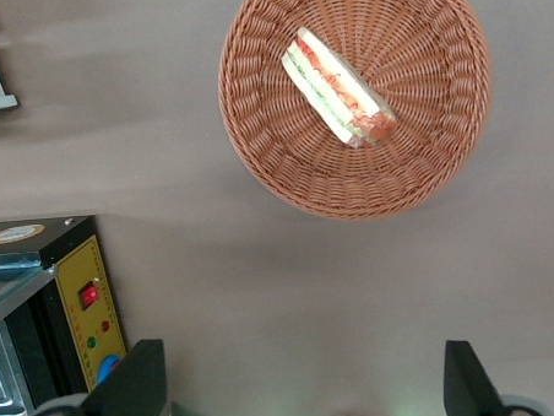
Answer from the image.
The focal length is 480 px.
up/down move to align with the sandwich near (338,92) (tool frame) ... 10.1 cm up.
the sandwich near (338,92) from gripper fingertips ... 33.9 cm.
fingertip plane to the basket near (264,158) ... 39.9 cm.
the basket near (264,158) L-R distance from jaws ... 7.8 cm to the left.
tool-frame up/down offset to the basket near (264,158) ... 2.9 cm up.
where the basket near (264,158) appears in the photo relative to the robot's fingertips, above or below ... Above.
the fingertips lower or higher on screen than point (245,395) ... Higher.
